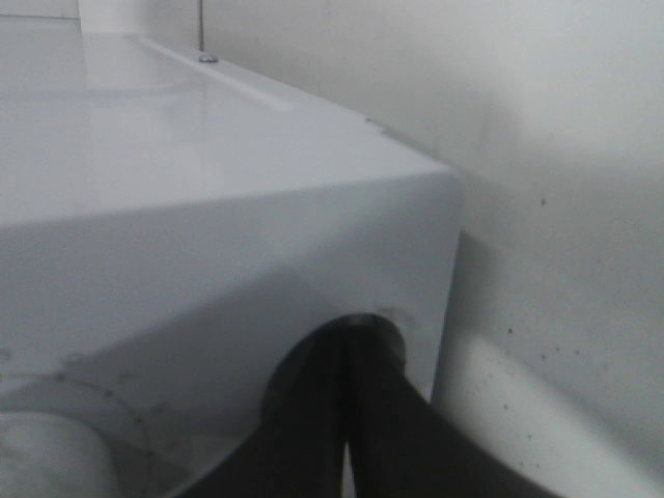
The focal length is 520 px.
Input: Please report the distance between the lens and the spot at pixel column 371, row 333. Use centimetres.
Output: 10.9 centimetres.
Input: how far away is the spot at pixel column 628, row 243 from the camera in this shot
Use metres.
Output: 0.100 metres.
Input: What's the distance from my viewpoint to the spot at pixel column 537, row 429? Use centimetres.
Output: 12.4 centimetres.
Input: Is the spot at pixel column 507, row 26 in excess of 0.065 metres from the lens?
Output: Yep.
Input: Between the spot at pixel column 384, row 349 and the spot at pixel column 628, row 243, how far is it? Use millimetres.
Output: 51 millimetres.
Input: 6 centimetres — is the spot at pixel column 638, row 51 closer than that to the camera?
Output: Nope.
